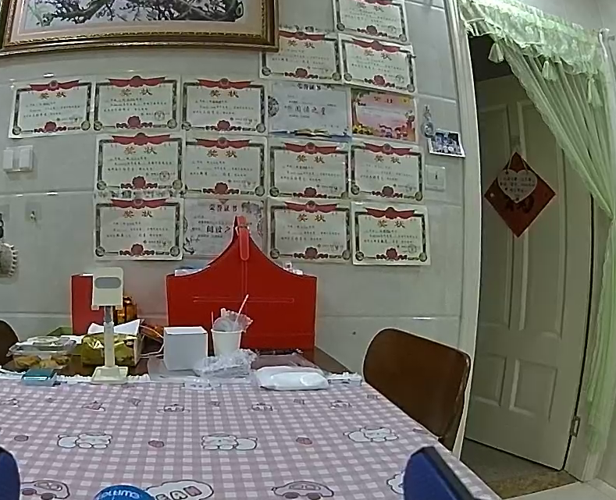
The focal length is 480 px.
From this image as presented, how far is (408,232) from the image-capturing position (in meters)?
1.62

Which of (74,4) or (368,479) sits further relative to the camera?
(74,4)

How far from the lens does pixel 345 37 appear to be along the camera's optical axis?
1.58 m

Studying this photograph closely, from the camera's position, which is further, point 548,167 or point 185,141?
point 548,167

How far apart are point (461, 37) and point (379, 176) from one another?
695 millimetres

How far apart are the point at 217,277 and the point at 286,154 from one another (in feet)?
1.61

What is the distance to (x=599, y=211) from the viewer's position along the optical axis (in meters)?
1.96

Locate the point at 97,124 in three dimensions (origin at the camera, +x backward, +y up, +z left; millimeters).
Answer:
(-1389, 416, 644)

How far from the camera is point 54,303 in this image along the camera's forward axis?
1349mm

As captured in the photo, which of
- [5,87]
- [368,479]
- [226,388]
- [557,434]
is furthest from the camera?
[557,434]

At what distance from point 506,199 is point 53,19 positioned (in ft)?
7.17

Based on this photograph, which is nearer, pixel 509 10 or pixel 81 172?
pixel 81 172

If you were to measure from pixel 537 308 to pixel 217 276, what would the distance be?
1706mm

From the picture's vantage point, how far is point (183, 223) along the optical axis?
57.09 inches

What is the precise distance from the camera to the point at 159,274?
1430 mm

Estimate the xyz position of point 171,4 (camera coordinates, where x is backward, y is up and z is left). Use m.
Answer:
(-1.434, 0.844, 0.412)

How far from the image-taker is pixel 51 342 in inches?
38.37

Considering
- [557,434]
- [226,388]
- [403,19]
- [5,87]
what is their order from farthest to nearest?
[557,434], [403,19], [5,87], [226,388]

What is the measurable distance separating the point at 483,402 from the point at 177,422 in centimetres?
215.3

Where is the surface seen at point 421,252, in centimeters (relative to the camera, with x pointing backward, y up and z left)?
(-163.3, -0.1, -39.0)

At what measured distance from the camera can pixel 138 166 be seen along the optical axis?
4.657ft

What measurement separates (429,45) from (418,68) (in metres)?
0.12

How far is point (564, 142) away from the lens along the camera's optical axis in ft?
5.77
